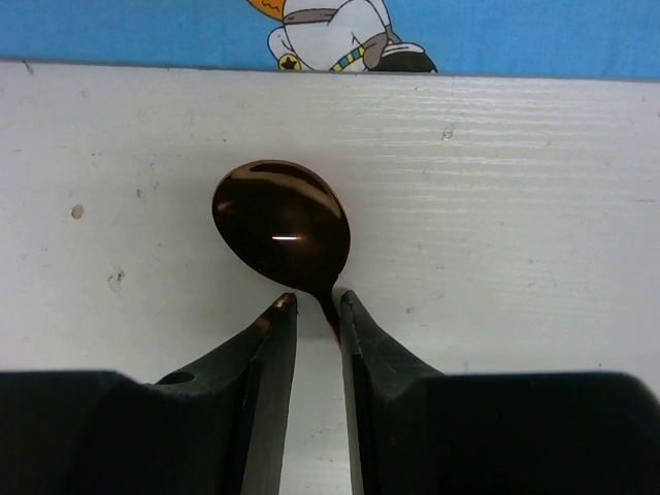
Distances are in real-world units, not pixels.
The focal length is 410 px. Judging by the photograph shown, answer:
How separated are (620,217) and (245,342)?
12.6 cm

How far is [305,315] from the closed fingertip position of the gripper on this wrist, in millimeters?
7

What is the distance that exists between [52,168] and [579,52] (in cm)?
16.9

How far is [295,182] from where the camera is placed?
12.8cm

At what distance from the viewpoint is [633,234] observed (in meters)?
0.136

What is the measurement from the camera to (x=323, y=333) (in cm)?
15.4

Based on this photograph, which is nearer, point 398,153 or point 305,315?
point 398,153

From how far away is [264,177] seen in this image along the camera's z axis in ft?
0.418

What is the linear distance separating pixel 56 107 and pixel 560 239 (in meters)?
0.171

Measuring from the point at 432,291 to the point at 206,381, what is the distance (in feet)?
0.307

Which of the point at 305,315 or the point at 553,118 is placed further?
the point at 305,315

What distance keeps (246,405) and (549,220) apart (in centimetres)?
11.3

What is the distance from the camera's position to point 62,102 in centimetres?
12.7

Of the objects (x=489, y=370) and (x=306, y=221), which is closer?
(x=306, y=221)

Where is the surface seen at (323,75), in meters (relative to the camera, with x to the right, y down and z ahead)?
(-0.003, -0.052, 0.122)

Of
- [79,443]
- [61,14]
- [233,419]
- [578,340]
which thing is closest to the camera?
[79,443]

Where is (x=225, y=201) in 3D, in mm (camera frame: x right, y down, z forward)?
(-34, -16, 130)

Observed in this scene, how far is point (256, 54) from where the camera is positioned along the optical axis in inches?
4.73

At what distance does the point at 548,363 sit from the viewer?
0.509 ft

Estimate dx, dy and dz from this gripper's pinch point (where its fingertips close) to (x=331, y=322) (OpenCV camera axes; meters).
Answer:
(0.005, 0.007, 0.003)

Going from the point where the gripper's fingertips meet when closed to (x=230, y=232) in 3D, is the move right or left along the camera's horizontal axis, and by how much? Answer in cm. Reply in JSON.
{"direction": "left", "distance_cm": 2.8}

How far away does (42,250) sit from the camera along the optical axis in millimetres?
146

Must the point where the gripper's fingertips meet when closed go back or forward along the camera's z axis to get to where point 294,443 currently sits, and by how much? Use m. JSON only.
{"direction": "forward", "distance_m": 0.025}

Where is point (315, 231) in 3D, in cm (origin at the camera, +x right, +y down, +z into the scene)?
(-0.5, -0.6, 13.2)

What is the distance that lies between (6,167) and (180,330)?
0.081m

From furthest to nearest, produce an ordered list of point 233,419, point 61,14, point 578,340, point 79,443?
point 578,340
point 61,14
point 233,419
point 79,443

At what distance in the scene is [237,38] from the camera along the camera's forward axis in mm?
119
